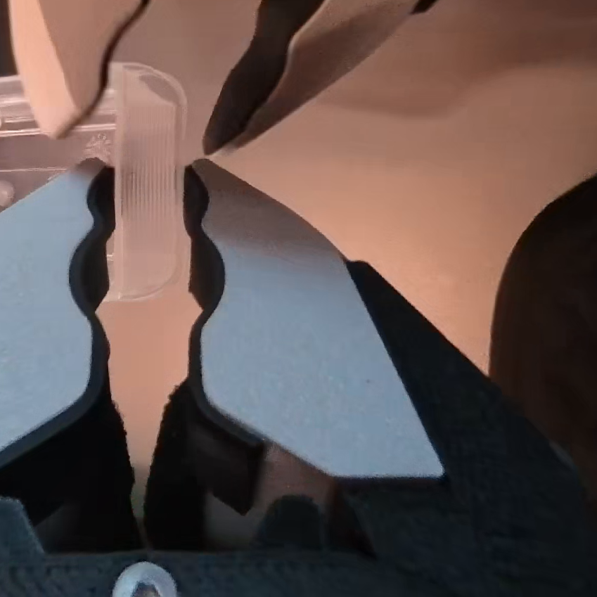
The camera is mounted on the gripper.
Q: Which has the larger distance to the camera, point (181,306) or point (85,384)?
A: point (181,306)
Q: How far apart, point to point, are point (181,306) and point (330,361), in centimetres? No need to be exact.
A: 20
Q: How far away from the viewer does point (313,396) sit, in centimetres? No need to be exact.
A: 8
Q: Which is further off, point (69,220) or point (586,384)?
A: point (586,384)
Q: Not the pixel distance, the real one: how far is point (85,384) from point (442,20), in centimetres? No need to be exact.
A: 16
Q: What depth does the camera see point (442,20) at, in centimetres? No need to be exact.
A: 18
